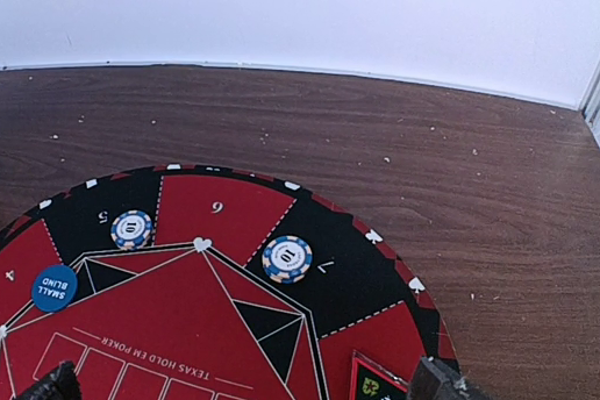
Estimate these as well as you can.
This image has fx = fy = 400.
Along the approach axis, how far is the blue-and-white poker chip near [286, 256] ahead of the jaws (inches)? 8.1 in
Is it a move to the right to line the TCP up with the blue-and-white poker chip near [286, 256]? Yes
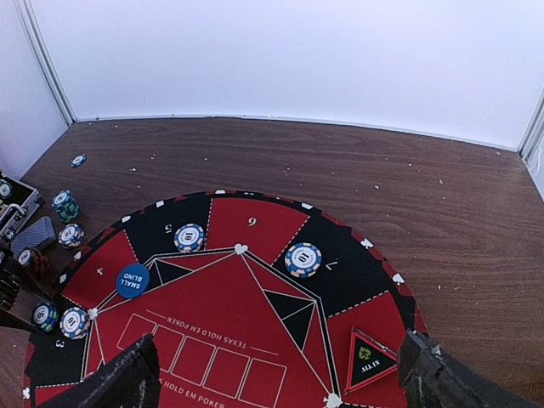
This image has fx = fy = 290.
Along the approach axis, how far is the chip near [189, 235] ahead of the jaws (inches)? 9.6 in
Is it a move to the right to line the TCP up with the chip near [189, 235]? No
